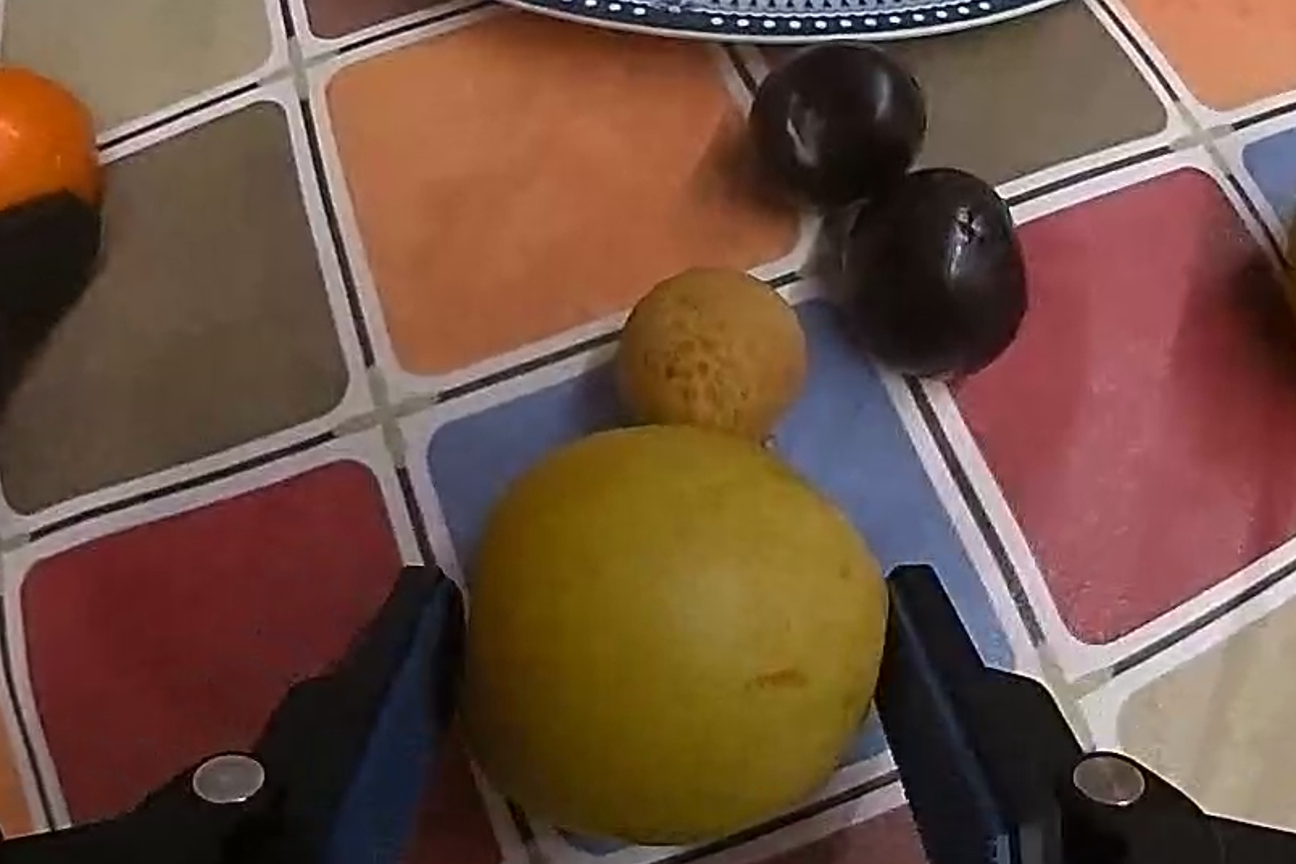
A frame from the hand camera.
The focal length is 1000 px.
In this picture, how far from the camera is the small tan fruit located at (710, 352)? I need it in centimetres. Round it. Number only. 13
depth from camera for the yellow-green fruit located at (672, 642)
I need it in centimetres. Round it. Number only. 9
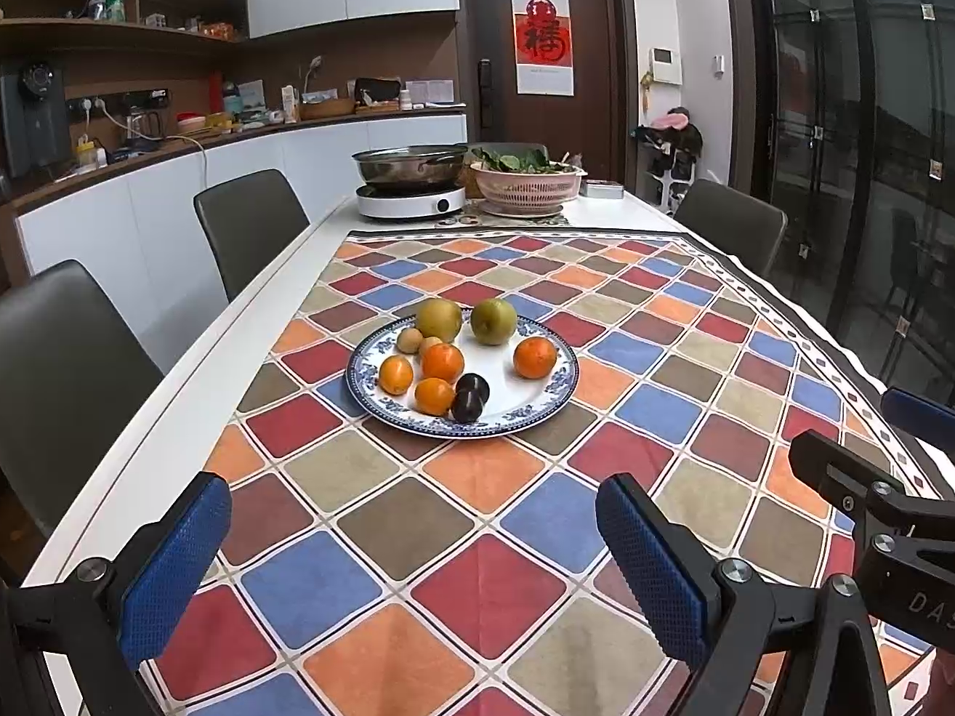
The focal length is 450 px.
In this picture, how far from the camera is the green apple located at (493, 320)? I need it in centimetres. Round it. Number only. 45
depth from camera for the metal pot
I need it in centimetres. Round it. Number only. 89
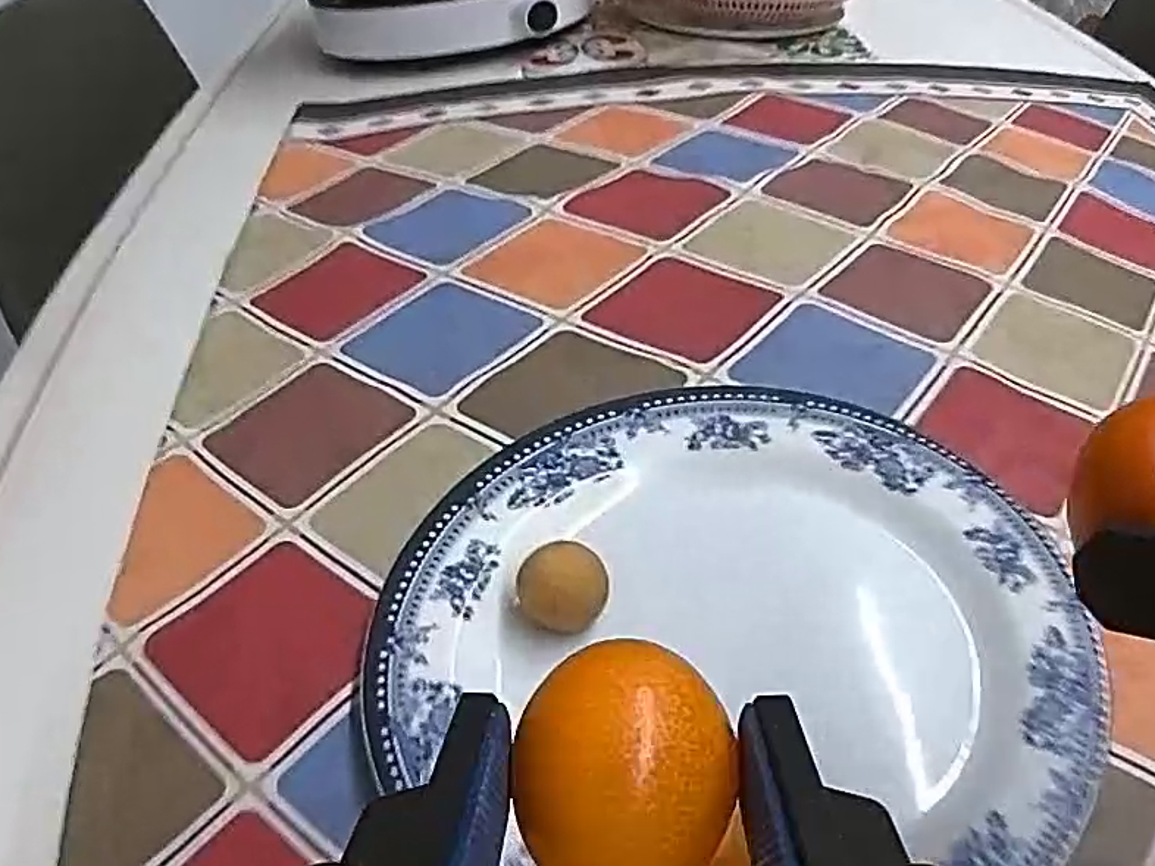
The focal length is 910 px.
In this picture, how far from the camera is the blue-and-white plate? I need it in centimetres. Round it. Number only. 30
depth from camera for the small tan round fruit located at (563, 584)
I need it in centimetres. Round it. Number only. 26
